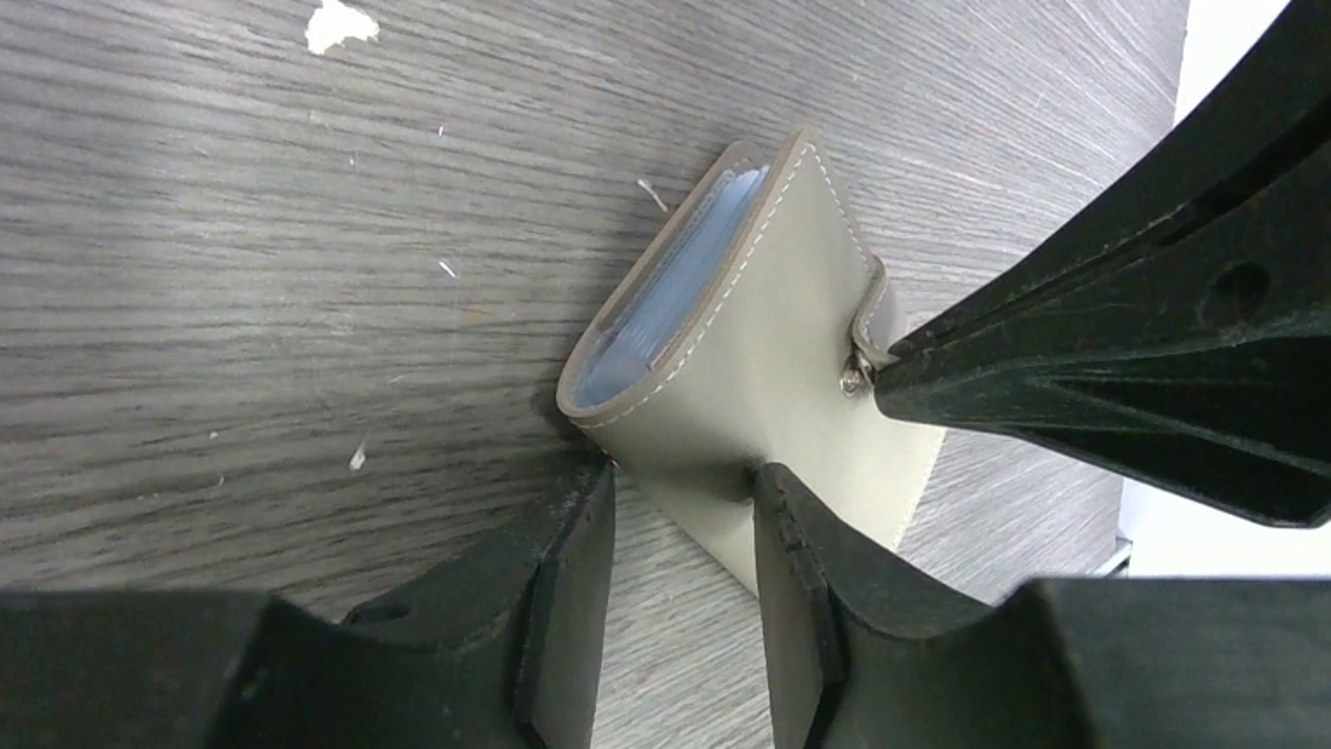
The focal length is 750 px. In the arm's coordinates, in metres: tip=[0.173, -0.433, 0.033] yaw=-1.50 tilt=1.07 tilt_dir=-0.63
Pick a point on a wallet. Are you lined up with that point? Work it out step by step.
Wallet: at (728, 358)
Going straight down, the gripper lands at: (682, 480)
Gap right in the image ≈ -0.002 m
Gap up in the image ≈ 0.025 m
Image right, in the arm's axes = (cos(yaw), sin(yaw)) = (cos(-1.50), sin(-1.50)) = (0.071, -0.997)
Image up, in the arm's axes = (-sin(yaw), cos(yaw)) = (0.997, 0.071)
Move = gap right · image right + gap up · image up = -0.002 · (0.071, -0.997) + 0.025 · (0.997, 0.071) = (0.025, 0.004) m
Goal = tip + move = (0.173, -0.433) + (0.025, 0.004) = (0.198, -0.429) m
Length of the move = √(0.025² + 0.004²) = 0.025 m
Lined up (within 0.02 m)? 0.025 ≥ 0.02, so no
